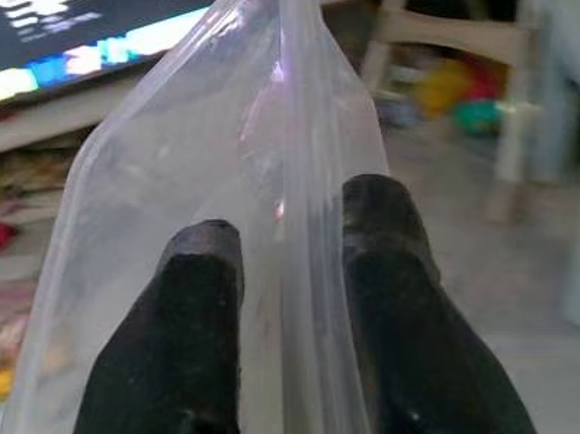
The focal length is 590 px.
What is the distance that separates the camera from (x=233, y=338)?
68 millimetres

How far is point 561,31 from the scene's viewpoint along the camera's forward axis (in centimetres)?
93.7

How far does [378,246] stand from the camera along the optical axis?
7.9 cm

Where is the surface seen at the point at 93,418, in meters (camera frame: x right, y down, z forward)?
(-0.021, 0.021, 0.061)

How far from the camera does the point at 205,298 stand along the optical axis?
0.229 feet

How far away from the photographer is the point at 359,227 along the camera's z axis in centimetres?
8.5

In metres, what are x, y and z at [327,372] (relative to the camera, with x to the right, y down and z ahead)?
(0.005, 0.020, 0.078)

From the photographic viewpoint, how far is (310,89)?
117 millimetres

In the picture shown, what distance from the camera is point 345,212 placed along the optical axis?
92mm

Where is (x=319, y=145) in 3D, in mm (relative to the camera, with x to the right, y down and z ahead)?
(5, -13, 106)

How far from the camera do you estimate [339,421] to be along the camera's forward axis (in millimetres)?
74

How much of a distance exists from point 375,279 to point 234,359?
0.065ft

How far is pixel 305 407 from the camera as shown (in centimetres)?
7.9
